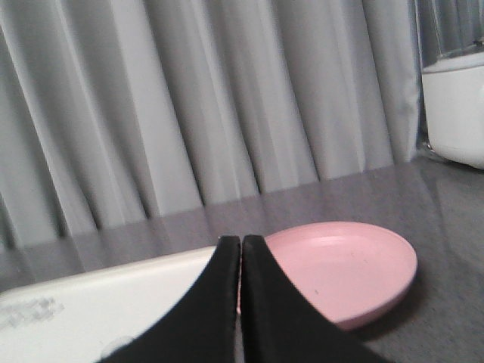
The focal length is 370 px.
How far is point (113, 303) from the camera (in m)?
0.474
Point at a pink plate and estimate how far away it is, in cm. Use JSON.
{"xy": [353, 268], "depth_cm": 41.2}
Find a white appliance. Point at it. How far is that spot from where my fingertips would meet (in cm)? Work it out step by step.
Where the fingertips would meet: pixel (242, 264), depth ~ 12.0 cm
White appliance: pixel (452, 81), depth ~ 59.2 cm
Ahead = object depth - fingertip depth = 59.2 - 12.0 = 47.2 cm
Right of the fingertips ~ 32.9 cm
Down from the fingertips ~ -17.1 cm
Total distance = sqrt(ahead**2 + right**2 + down**2) = sqrt(47.2**2 + 32.9**2 + (-17.1)**2) = 60.0 cm
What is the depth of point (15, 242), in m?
0.900
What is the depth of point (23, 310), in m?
0.522
